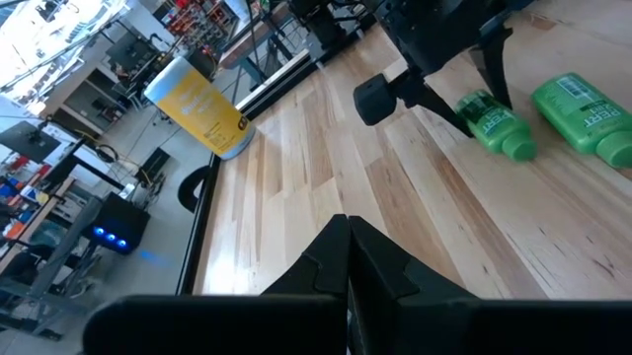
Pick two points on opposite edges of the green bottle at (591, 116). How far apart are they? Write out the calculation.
Actual size ≈ 4.3 cm
Edge pixels: (571, 144), (606, 97)
Size in pixels = √((606 - 571)² + (144 - 97)²) = 59 px
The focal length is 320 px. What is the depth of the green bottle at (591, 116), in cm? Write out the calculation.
Depth = focal length × actual size / size in pixels = 320 × 4.3 / 59 = 23.3 cm
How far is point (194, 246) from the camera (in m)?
0.547
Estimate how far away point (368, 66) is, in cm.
56.9
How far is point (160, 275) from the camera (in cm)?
264.1
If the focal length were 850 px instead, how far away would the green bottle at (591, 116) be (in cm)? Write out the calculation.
Depth = focal length × actual size / size in pixels = 850 × 4.3 / 59 = 61.9 cm
